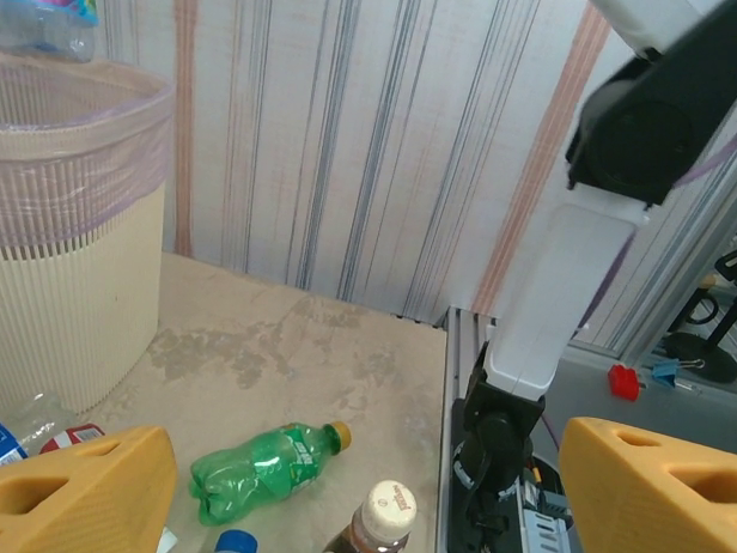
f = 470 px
Operator: Between the spot at column 248, row 357 and the spot at column 615, row 444, what's closest to the camera?
Robot: The spot at column 615, row 444
Operator: whether the spot at column 205, row 189 is farther from the viewer than the spot at column 644, row 114
Robot: Yes
Operator: depth from camera for the spot at column 140, row 125
Robot: Around 35.4cm
Operator: Find the real distance, not the image one, between the spot at column 320, row 449 and the spot at column 248, row 357.
Robot: Around 18.4cm
